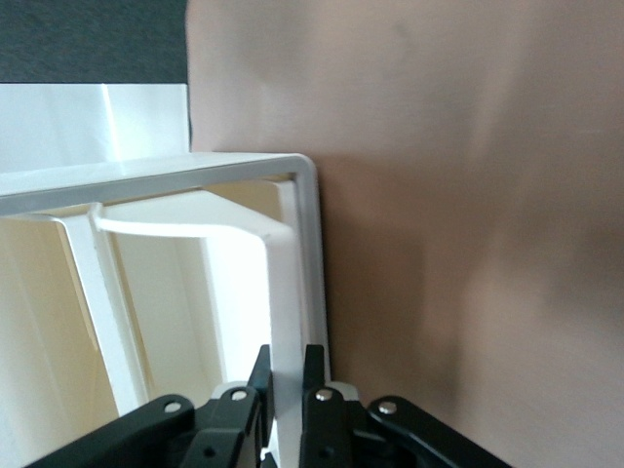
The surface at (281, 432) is 3.8 inches above the table.
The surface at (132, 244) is 5.2 inches above the table.
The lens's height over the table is 5.3 inches.
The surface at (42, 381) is 8.5 inches above the table.
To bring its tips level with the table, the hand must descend 3.3 inches.
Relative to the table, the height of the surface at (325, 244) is 0.0 inches.
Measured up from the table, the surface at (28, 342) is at 8.6 inches.
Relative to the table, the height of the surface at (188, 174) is 3.8 inches.
